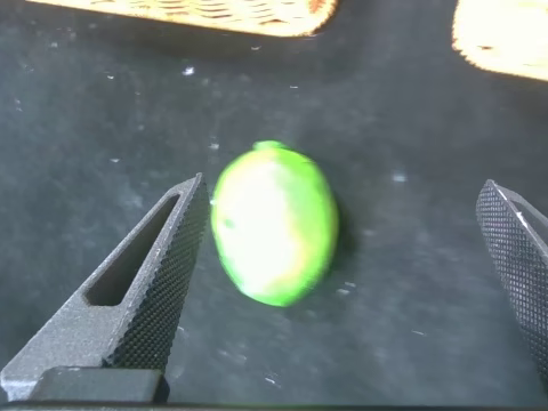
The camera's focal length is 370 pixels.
How much distance separates the camera from the green lemon-shaped fruit located at x=273, y=212?
A) 14.5 inches
B) 6.8 inches
B) 6.8 inches
Jaw opening for the green lemon-shaped fruit located at x=273, y=212?
A) 2.6 inches
B) 5.5 inches
A) 2.6 inches
